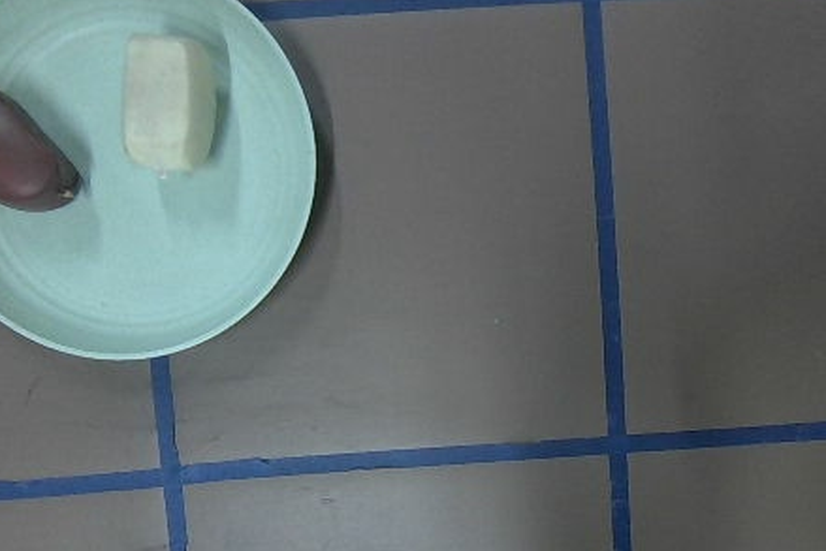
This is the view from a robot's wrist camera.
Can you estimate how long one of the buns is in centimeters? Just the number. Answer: 6.3
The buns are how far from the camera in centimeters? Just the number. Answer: 42.9
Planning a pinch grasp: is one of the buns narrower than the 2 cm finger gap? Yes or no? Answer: no
